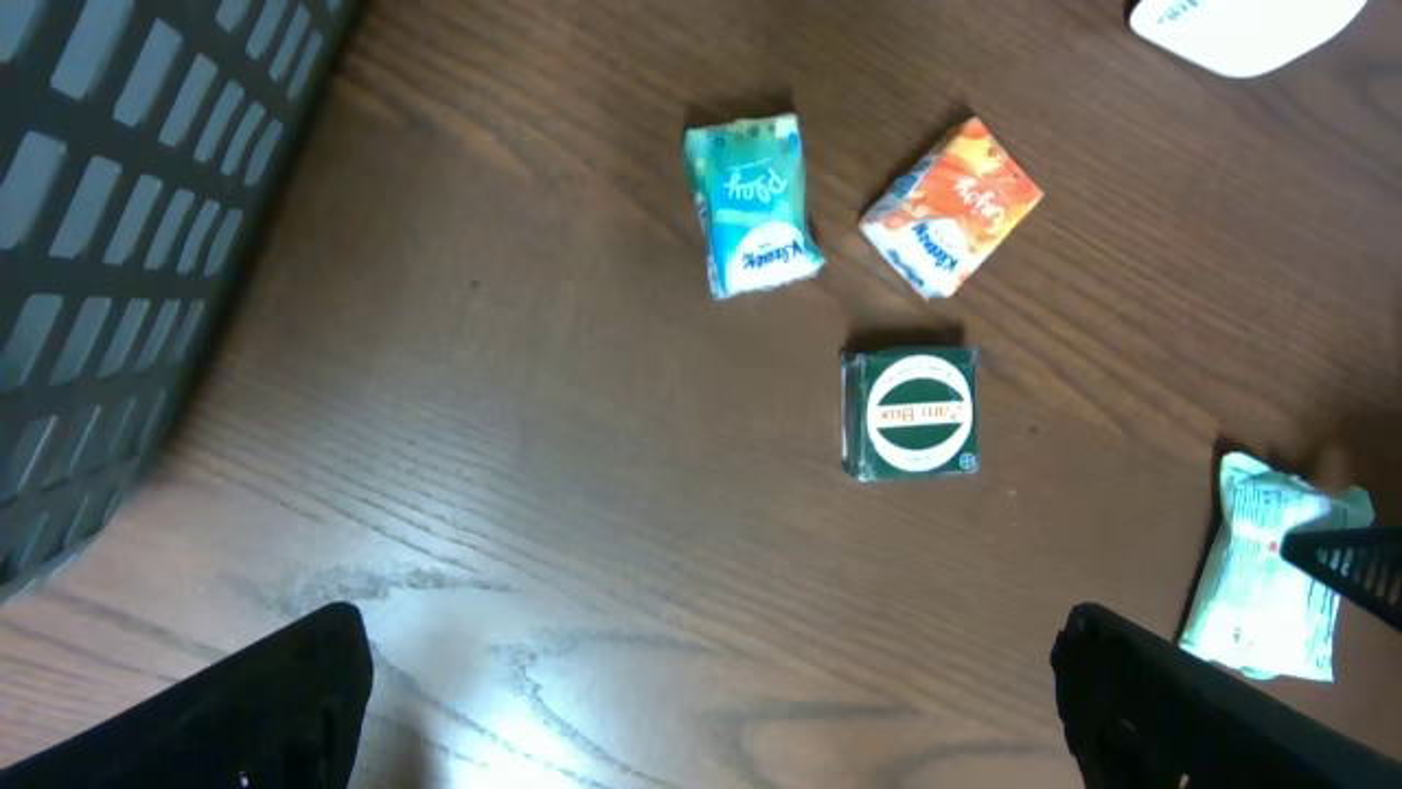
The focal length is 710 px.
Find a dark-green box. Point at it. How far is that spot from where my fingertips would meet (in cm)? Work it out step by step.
Where the fingertips would meet: at (700, 647), depth: about 9.5 cm
Dark-green box: at (908, 384), depth: about 34.0 cm
Ahead = object depth - fingertip depth = 34.0 - 9.5 = 24.5 cm
Right of the fingertips: about 9.7 cm
Down from the fingertips: about -3.9 cm
Straight-line distance = sqrt(ahead^2 + right^2 + down^2) = sqrt(24.5^2 + 9.7^2 + (-3.9)^2) = 26.6 cm
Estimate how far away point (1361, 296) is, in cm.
41.8
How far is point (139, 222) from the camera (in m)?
0.20
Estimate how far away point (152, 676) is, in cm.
31.2
